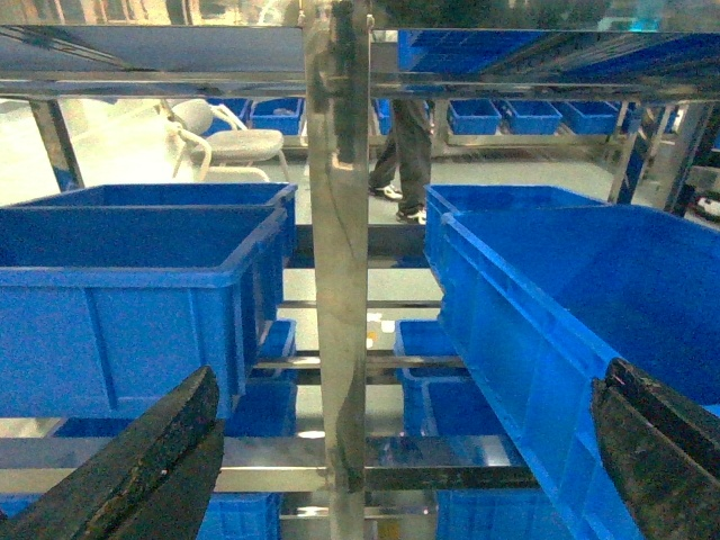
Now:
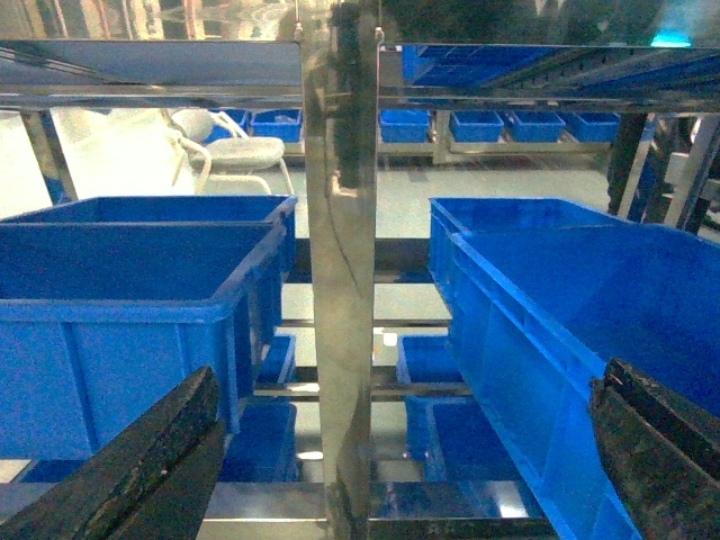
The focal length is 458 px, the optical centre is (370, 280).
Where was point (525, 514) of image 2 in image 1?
[508, 463]
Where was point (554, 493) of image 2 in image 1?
[532, 440]
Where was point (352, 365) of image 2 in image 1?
[349, 317]
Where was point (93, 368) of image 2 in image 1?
[113, 330]
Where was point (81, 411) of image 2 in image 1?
[102, 370]
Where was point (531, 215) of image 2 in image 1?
[523, 202]
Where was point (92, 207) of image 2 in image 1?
[99, 193]
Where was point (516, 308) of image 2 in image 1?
[500, 276]
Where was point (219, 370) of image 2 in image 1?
[227, 335]
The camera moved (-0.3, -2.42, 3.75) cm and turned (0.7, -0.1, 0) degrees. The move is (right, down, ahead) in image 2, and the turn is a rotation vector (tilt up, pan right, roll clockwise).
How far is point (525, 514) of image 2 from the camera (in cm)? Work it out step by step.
Same point in image 1: (508, 463)
Lens distortion: small
Corrected for the turn = (508, 463) rotated by (-0.7, 0.1, 0) degrees = (510, 470)
Shift in y = 470 - 514 = -44 px
Pixels from centre = 470 - 280 = 190 px
Depth = (focal length * move down - pixels from centre * move ahead) / shift = (458 * (-2.42) - 190 * 3.75) / (-44) = (-1108.36 - 712.5) / (-44) = -1820.86 / (-44) = 41.4 cm
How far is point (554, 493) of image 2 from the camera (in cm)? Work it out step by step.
Same point in image 1: (532, 440)
Lens distortion: small
Corrected for the turn = (532, 440) rotated by (-0.7, 0.1, 0) degrees = (534, 446)
Shift in y = 446 - 493 = -47 px
Pixels from centre = 446 - 280 = 166 px
Depth = (focal length * move down - pixels from centre * move ahead) / shift = (458 * (-2.42) - 166 * 3.75) / (-47) = (-1108.36 - 622.5) / (-47) = -1730.86 / (-47) = 36.8 cm
